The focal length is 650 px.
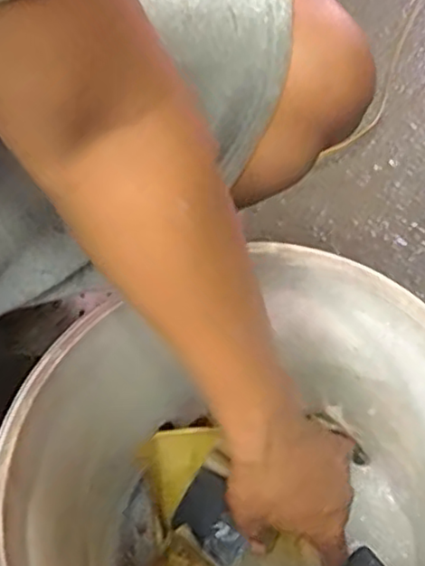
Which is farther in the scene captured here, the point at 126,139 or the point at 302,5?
the point at 302,5

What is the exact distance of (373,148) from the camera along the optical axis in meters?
0.920

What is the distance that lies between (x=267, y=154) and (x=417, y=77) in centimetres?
65.8

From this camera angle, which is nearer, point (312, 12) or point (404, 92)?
point (312, 12)

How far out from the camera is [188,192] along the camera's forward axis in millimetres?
334

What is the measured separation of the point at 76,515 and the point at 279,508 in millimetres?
160

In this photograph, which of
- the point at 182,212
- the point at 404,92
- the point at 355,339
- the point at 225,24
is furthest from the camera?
the point at 404,92

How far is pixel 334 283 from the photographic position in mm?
447

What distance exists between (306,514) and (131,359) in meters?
0.168

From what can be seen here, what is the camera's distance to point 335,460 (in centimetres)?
47.7

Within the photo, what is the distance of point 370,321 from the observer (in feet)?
1.502

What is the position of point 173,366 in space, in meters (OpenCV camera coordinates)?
(-0.032, 0.069, 0.550)

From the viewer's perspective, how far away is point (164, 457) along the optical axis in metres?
0.551

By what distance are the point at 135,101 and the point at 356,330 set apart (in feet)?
0.827

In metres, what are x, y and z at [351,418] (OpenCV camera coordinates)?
(0.125, 0.121, 0.580)

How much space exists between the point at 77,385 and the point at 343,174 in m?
0.571

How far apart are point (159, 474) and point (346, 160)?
54.6 centimetres

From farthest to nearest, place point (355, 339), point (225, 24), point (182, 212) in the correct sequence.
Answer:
point (355, 339), point (225, 24), point (182, 212)

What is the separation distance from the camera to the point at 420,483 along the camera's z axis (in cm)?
51.1

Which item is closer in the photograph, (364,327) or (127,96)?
(127,96)

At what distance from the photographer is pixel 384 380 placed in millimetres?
496

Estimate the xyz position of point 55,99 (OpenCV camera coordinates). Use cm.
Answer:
(-6.7, -7.9, 28.4)

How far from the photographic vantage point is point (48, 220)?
18.02 inches
